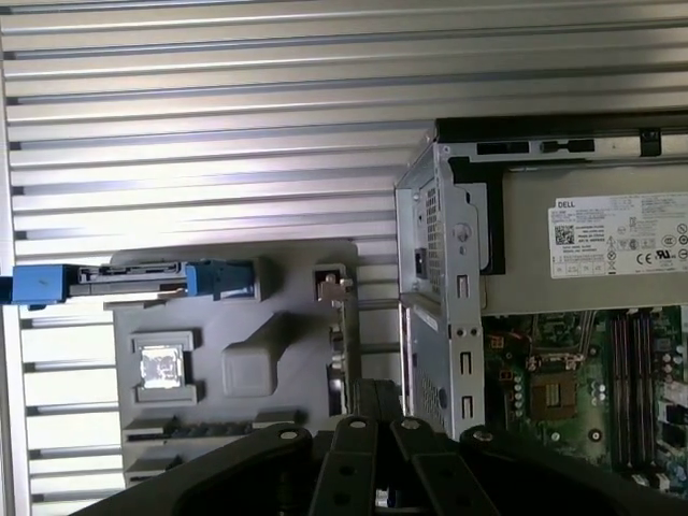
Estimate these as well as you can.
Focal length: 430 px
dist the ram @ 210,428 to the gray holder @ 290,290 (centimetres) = 13.8
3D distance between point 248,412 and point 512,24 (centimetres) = 41.3
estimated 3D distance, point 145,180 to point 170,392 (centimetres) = 18.8
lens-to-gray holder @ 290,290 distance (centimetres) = 37.2
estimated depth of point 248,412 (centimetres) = 37.2
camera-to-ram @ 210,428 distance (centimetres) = 36.5
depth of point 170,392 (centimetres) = 36.4
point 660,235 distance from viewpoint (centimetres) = 22.4
